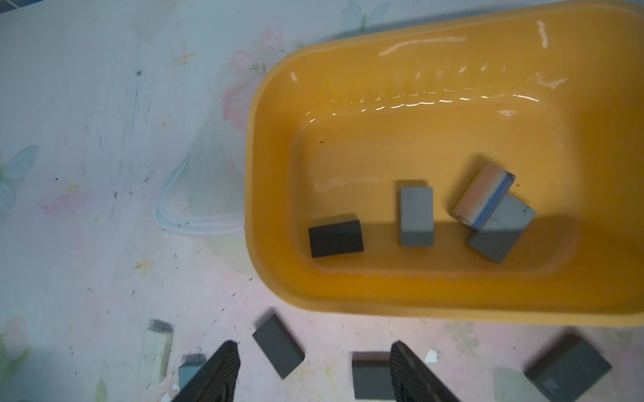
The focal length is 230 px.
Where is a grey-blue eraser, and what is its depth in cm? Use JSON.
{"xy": [497, 236], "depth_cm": 16.7}
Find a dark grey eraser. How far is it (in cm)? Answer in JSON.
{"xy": [417, 197], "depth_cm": 17.7}
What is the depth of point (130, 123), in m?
0.256
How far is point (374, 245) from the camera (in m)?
0.189
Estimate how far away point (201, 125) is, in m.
0.237
